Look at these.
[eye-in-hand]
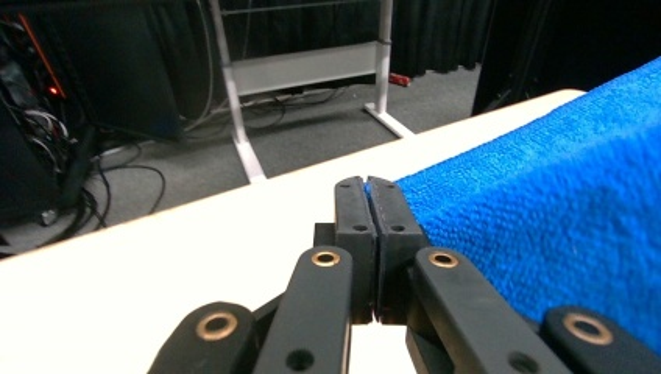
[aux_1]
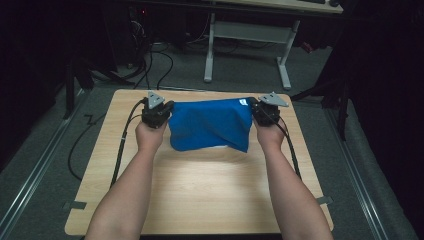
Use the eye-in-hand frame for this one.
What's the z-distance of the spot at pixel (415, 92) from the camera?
2.07 meters
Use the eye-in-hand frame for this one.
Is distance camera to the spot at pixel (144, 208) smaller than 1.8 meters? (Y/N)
Y
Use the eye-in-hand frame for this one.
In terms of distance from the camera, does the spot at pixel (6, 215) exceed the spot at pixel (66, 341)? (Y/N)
Y
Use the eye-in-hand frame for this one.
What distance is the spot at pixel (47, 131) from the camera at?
1.25 meters
